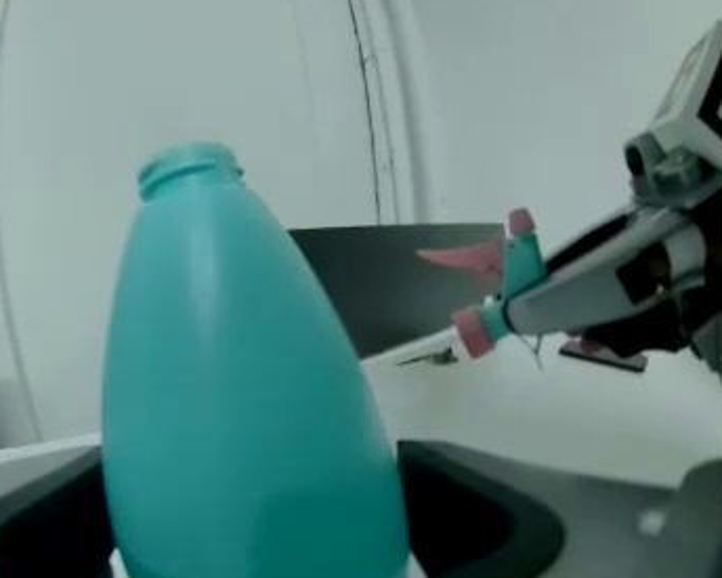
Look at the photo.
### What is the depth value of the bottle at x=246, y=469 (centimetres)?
about 5.0 centimetres

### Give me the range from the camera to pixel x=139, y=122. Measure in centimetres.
about 46.3 centimetres

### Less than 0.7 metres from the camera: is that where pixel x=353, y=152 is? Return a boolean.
false

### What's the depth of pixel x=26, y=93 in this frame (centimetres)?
about 29.3 centimetres

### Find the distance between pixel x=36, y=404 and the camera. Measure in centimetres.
about 34.9 centimetres

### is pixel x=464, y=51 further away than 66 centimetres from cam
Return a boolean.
true

